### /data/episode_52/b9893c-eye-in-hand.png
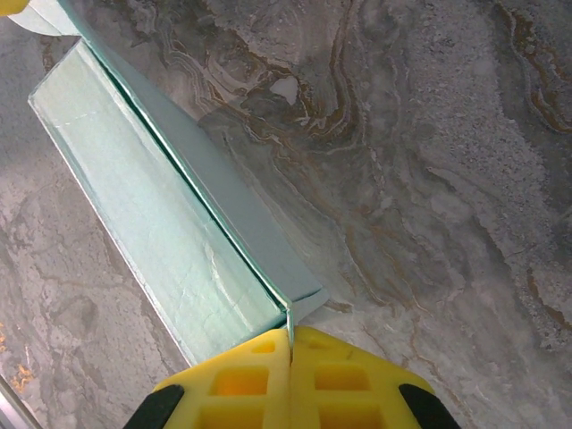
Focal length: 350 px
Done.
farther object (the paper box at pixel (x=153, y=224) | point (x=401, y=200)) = Point (x=401, y=200).
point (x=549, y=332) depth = 190 mm.
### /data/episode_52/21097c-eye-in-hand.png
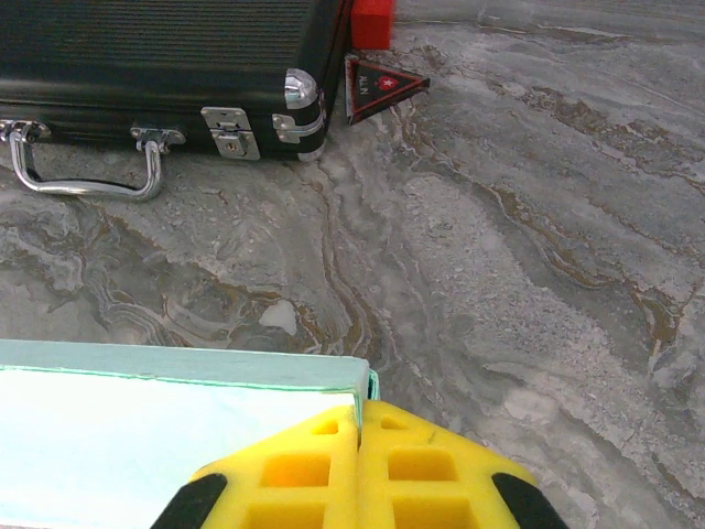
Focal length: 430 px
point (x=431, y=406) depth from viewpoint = 208 mm.
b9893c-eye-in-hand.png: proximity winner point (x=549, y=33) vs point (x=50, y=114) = Point (x=50, y=114).
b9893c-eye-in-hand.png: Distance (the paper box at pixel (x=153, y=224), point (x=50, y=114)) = 73 mm.
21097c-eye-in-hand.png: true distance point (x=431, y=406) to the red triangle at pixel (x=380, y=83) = 227 mm.
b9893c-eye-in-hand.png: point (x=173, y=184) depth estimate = 129 mm.
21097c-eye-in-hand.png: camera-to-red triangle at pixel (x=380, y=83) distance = 312 mm.
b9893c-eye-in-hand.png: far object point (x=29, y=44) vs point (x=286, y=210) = Point (x=29, y=44).
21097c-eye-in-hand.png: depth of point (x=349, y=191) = 274 mm.
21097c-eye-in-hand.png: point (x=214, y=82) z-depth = 238 mm.
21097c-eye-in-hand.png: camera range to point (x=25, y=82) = 254 mm.
